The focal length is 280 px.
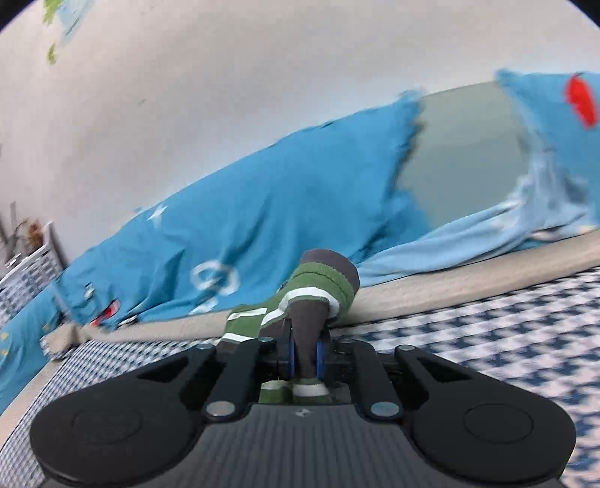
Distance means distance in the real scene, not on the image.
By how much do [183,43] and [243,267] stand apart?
0.343 metres

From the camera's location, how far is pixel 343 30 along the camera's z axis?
0.242 m

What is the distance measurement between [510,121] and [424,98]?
0.279 ft

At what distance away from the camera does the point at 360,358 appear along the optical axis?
0.275 feet

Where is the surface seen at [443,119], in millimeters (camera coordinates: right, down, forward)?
(125, -125, 202)

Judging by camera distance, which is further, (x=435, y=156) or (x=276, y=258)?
(x=276, y=258)

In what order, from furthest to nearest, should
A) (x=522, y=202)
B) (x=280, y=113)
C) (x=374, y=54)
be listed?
(x=280, y=113) → (x=374, y=54) → (x=522, y=202)

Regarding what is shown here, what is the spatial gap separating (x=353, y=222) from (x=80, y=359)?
60.5 cm

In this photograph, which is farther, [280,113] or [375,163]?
[280,113]

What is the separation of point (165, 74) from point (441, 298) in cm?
46.5

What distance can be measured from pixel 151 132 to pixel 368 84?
0.342 meters

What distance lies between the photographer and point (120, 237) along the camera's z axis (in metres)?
0.408

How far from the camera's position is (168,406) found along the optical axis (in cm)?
5.3

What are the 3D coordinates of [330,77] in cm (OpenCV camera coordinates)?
(3.4, -21.4, 27.7)

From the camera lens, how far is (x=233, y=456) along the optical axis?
0.136 feet

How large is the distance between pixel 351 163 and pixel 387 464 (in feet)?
0.778

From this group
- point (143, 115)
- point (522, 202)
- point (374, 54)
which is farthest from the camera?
point (143, 115)

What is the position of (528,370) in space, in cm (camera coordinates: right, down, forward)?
(14.5, 7.0, 12.4)

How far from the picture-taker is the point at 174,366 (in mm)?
74

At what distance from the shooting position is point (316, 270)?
0.137 meters

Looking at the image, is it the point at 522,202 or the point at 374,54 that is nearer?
the point at 522,202

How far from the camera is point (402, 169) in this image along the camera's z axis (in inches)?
8.93

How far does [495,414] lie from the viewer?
0.150 feet
